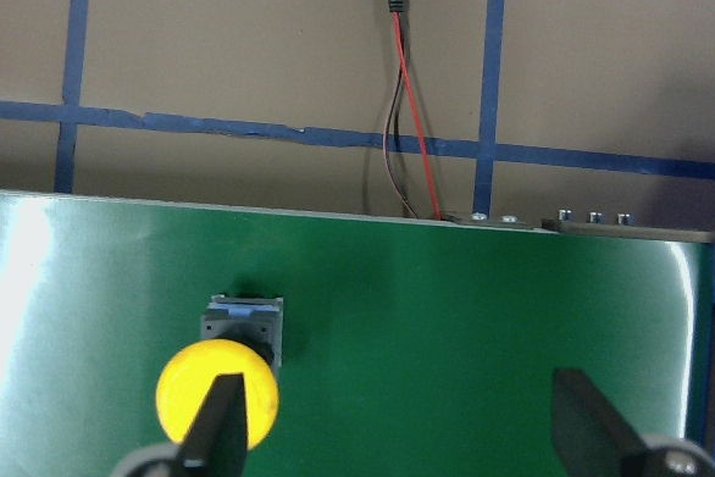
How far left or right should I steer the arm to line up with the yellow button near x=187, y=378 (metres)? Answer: Close to 0.071 m to the left.
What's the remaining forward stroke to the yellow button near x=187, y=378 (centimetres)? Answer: Approx. 4.0 cm.
